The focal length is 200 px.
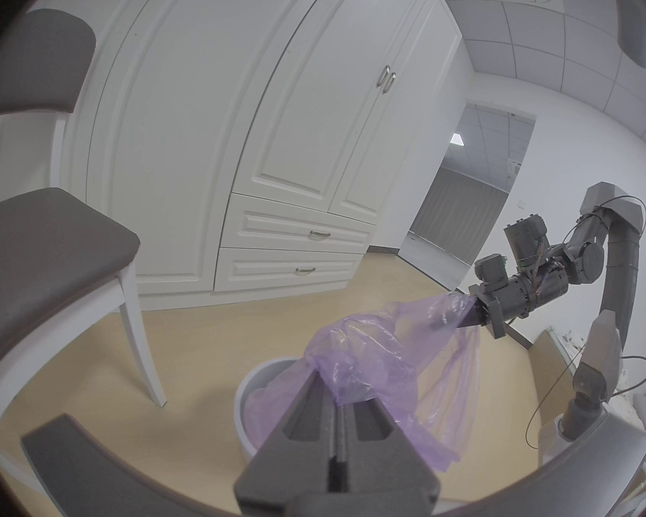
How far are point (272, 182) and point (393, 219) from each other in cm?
189.1

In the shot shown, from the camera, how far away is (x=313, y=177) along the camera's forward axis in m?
0.686

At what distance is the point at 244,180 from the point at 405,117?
774mm

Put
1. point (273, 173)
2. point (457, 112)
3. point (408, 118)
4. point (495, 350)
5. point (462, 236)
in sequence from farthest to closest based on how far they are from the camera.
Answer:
point (462, 236) > point (457, 112) > point (495, 350) > point (408, 118) > point (273, 173)

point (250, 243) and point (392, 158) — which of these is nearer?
point (250, 243)

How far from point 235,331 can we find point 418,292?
1.571 metres

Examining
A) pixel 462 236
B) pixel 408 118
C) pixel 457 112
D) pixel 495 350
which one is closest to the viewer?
pixel 408 118

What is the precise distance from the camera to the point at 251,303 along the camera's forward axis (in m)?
0.823

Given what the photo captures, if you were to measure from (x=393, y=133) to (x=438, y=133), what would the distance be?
171.9 cm

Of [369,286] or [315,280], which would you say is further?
[369,286]

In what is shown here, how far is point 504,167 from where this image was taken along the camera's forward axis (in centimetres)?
330.1

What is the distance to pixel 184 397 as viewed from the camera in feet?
1.264

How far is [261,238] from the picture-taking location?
2.266ft

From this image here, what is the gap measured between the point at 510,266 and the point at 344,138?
7.091 ft

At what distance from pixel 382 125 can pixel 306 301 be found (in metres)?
0.888

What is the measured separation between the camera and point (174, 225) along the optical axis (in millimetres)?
489

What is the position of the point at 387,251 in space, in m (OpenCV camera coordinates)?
(0.853, -0.093, 2.526)

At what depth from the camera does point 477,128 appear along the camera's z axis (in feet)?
9.059

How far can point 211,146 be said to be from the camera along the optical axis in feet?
1.457

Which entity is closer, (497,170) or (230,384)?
(230,384)

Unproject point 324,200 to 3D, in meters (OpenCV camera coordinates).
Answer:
(0.003, -0.229, 0.772)

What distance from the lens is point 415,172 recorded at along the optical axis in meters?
1.976

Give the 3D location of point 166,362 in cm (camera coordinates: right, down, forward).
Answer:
(-45.5, 29.3, 44.4)
